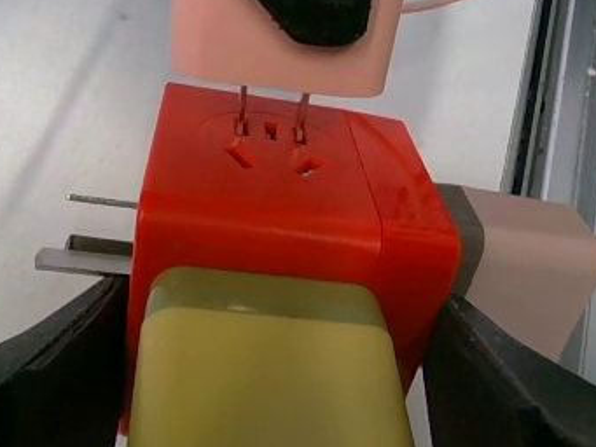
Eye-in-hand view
Of the surface at [471, 367] and the surface at [362, 199], the one in front from the camera's view is the surface at [471, 367].
Of the pair the surface at [98, 70] and the surface at [217, 418], the one farther out is the surface at [98, 70].
As for the surface at [483, 318] and the surface at [37, 75], the farther away is the surface at [37, 75].
The camera is separated from the surface at [121, 414] by 13.4 centimetres.
As the crow flies, the surface at [98, 70] to the surface at [217, 418] is 16.0 centimetres.
